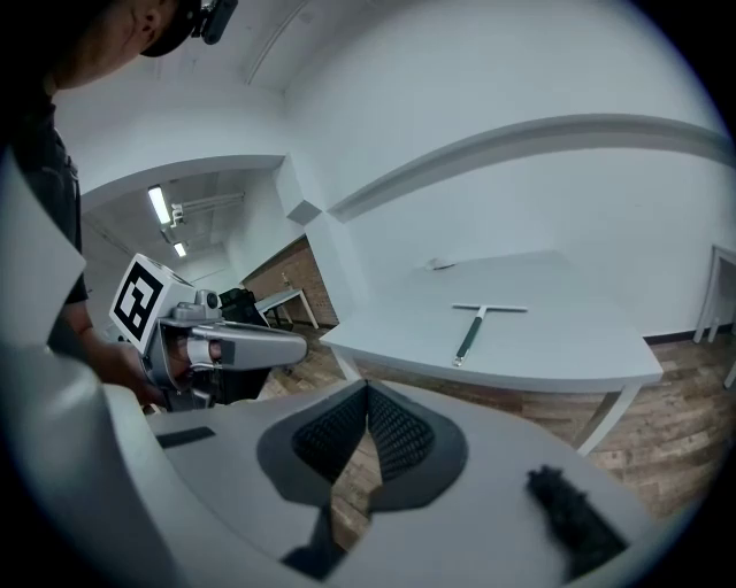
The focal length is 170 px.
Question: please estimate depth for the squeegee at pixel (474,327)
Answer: About 40 cm

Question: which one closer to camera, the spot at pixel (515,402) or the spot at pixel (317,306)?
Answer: The spot at pixel (515,402)

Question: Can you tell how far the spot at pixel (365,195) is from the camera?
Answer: About 136 cm

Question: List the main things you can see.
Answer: Squeegee, tables, gripper with a square marker, person

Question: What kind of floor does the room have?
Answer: Brown wood-look planks

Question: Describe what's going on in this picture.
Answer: A wide fisheye view shows a bright room with plain pale walls and a white table holding a T-shaped tool with a dark handle. At the left, a person in dark clothes wears something on their head and holds a grey device with a black-and-white square marker. Dark textured gripper fingers fill the lower middle of the view.

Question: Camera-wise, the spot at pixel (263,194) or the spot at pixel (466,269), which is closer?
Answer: The spot at pixel (466,269)

